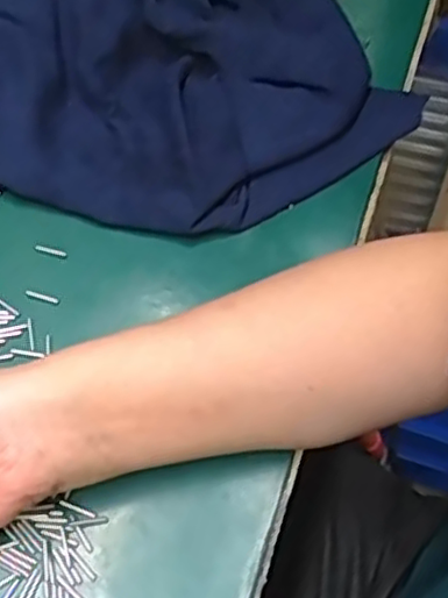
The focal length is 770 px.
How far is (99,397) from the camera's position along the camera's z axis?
0.994ft

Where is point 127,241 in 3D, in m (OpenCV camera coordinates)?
(-0.050, -0.030, 0.395)

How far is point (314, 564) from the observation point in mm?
507

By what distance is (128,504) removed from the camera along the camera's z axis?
347 mm

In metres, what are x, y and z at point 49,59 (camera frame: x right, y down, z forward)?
(-0.096, -0.132, 0.413)

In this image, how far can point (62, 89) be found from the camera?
42.4cm

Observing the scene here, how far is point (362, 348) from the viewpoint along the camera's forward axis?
0.325 meters

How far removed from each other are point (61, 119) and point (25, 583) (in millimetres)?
241

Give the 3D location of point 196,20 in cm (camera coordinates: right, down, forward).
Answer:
(-1.6, -15.5, 42.6)

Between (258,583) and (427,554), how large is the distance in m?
0.214

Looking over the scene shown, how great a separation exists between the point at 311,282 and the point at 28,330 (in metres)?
0.143

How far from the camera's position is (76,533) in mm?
339

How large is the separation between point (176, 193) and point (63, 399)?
141 millimetres

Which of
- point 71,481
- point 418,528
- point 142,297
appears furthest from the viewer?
point 418,528

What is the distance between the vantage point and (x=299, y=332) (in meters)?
0.323

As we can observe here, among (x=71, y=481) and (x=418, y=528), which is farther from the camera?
(x=418, y=528)

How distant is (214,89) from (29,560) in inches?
10.09

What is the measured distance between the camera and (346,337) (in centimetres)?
32.5

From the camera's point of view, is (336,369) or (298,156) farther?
(298,156)

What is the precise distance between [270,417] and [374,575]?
0.766 feet

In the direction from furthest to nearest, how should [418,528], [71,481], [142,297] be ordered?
[418,528]
[142,297]
[71,481]

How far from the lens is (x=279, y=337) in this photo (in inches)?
12.66
